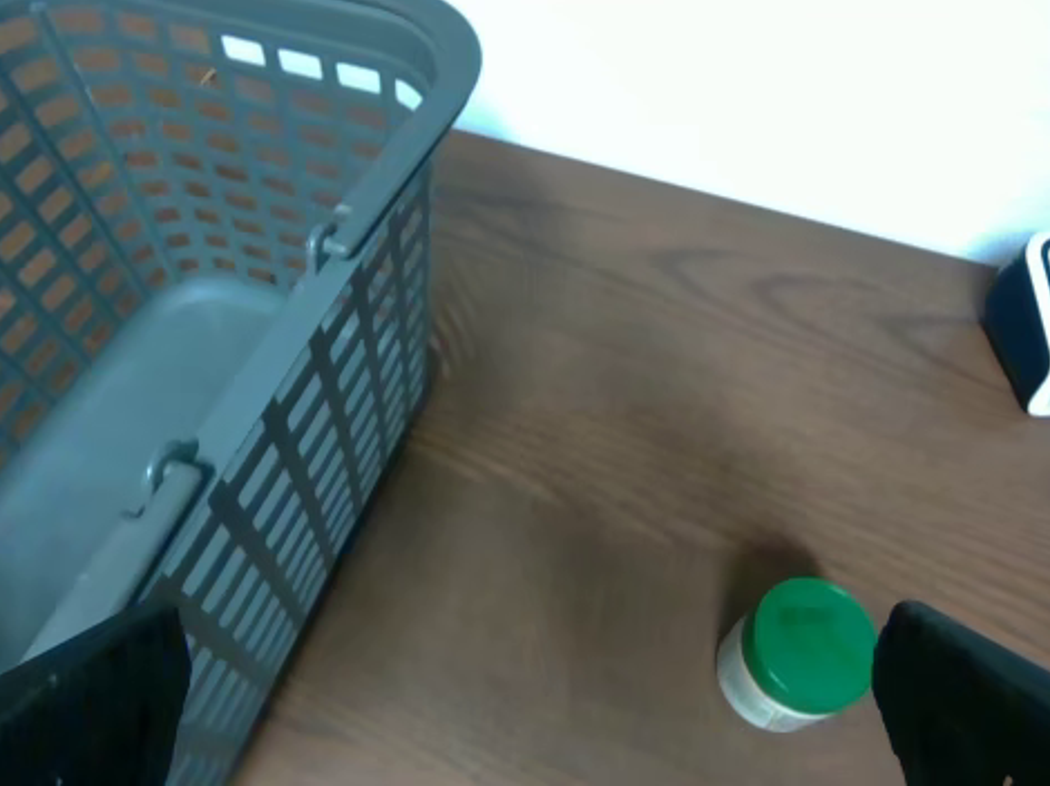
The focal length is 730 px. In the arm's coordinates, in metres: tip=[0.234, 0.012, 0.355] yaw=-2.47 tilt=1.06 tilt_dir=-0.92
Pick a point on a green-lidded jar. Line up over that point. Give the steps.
Green-lidded jar: pixel (796, 650)
Where the gripper would land: below the image
Gap right in the image ≈ 0.153 m
Gap up in the image ≈ 0.071 m
Image right, in the arm's axes = (cos(yaw), sin(yaw)) = (cos(-2.47), sin(-2.47)) = (-0.783, -0.622)
Image up, in the arm's axes = (-sin(yaw), cos(yaw)) = (0.622, -0.783)
Move = gap right · image right + gap up · image up = 0.153 · (-0.783, -0.622) + 0.071 · (0.622, -0.783) = (-0.076, -0.151) m
Goal = tip + move = (0.234, 0.012) + (-0.076, -0.151) = (0.158, -0.139) m
Distance to move = √((-0.076)² + (-0.151)²) = 0.169 m
Lined up to begin with (within 0.02 m)? 0.169 ≥ 0.02, so no
